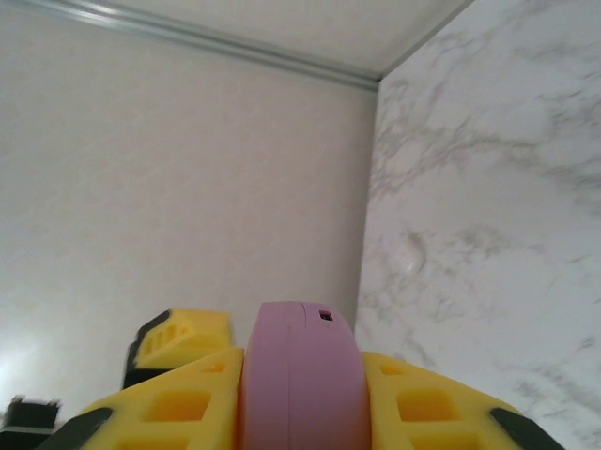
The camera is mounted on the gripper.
Quick one: depth of the spot at pixel (107, 115), in mm? -> 689
Find the depth of the spot at pixel (576, 140). Measure in mm. -> 347
Estimate depth: the spot at pixel (215, 260). Measure in mm. -> 737
Range to the spot at pixel (390, 304), in mm? -> 636
